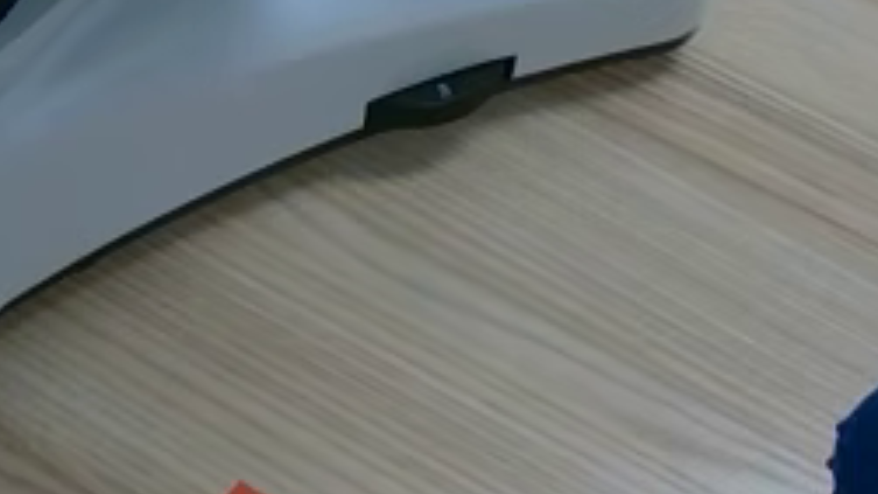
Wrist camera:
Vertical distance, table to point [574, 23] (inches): 1
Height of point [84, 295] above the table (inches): 0
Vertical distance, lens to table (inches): 11
